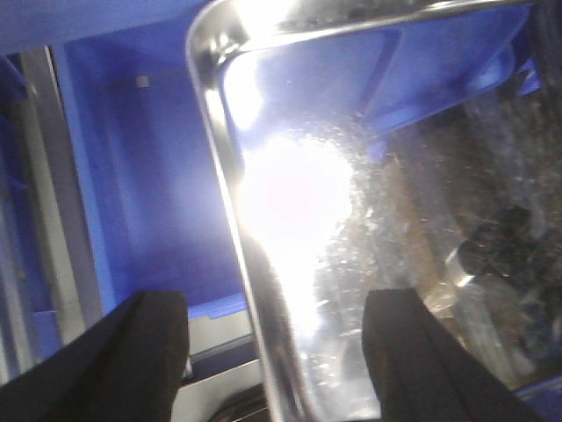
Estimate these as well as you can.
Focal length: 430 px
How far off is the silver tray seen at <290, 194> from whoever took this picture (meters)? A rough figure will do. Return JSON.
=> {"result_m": 0.22}
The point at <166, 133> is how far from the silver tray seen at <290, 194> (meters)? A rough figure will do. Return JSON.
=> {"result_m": 0.60}
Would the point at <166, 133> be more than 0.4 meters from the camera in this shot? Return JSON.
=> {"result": true}
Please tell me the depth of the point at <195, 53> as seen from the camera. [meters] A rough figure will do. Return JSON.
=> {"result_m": 0.20}
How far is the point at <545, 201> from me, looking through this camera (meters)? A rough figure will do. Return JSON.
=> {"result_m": 0.23}
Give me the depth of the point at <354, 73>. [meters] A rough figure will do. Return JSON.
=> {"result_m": 0.23}
